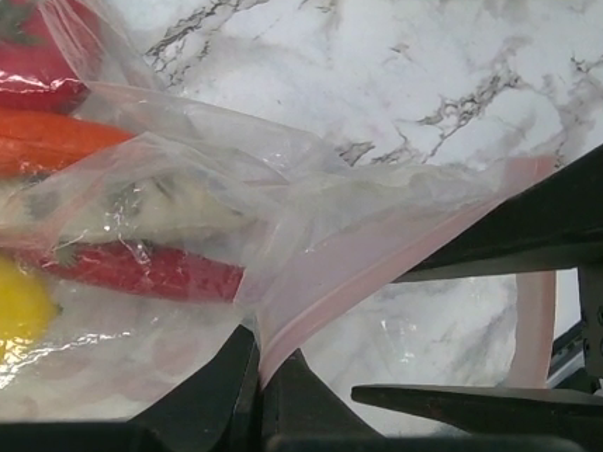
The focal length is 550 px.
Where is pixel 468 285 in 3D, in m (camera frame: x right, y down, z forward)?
(0.122, 0.044, 0.402)

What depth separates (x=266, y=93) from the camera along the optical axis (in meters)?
0.327

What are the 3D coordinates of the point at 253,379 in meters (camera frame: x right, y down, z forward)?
(-0.009, 0.028, 0.097)

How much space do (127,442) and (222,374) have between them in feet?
0.213

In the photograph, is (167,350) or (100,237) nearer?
(100,237)

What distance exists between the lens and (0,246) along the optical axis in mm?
233

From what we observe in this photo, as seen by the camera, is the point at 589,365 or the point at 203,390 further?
the point at 589,365

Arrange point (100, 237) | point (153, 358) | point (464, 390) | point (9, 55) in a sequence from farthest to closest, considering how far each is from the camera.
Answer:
point (153, 358)
point (100, 237)
point (9, 55)
point (464, 390)

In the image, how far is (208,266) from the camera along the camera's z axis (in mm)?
291

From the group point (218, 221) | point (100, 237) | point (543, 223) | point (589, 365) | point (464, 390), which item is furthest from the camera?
point (218, 221)

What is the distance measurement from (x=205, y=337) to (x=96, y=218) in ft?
0.334

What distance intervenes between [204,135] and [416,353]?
0.678ft

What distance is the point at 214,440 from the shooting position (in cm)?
6.6

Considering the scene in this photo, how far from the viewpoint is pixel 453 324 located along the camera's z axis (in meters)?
0.396

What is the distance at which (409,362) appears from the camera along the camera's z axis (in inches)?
14.89

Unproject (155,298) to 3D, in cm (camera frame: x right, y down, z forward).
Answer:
(-7.9, 3.9, 29.3)

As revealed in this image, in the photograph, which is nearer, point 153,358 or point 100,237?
point 100,237

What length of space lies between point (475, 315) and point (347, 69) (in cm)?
19.9

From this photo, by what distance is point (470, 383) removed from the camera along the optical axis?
404 mm

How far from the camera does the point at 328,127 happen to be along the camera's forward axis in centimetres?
34.7

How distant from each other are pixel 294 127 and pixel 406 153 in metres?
0.085

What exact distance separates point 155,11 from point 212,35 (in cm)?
3.3

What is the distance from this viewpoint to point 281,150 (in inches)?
12.96
